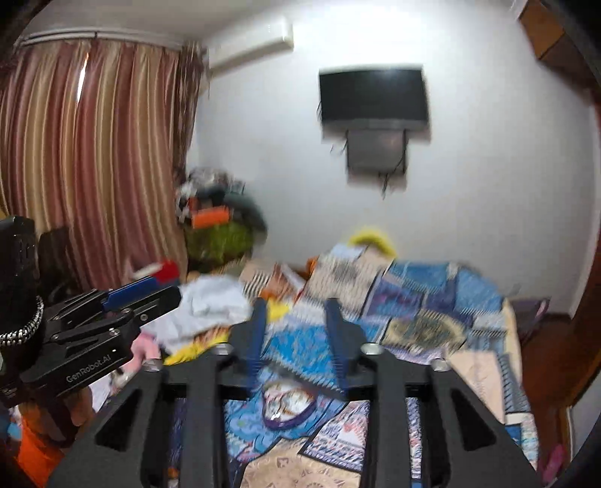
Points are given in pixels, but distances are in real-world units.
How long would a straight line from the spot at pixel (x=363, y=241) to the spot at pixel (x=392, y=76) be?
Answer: 118.8 centimeters
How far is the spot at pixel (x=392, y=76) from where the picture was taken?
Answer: 109.4 centimeters
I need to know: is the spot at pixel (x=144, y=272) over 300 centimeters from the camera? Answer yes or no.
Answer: no
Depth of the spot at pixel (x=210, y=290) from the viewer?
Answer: 103.5 centimeters
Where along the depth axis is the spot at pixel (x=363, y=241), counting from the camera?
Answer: 160.6 centimeters
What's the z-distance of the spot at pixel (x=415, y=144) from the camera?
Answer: 124.9 centimeters
